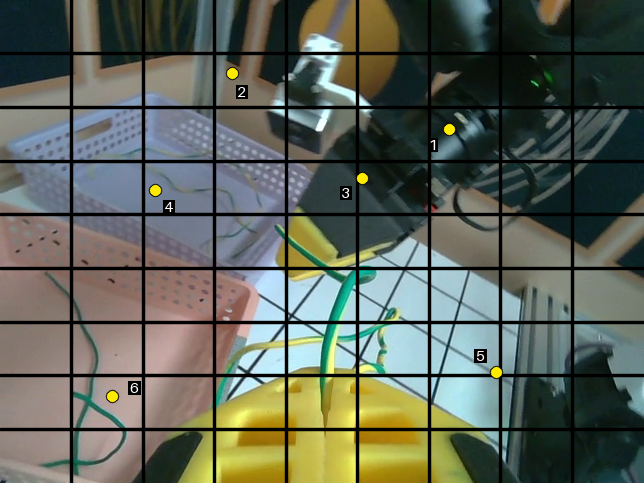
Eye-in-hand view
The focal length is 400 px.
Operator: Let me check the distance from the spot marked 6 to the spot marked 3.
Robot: 12.9 inches.
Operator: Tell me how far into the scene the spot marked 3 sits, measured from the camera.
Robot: 8.2 inches.
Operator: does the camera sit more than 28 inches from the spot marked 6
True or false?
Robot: False.
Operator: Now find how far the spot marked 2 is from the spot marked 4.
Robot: 12.8 inches.
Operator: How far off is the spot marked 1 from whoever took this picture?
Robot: 9.1 inches.
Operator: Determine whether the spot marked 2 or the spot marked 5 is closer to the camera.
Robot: The spot marked 5.
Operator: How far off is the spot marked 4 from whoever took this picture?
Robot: 23.4 inches.
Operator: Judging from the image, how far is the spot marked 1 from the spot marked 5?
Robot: 17.0 inches.
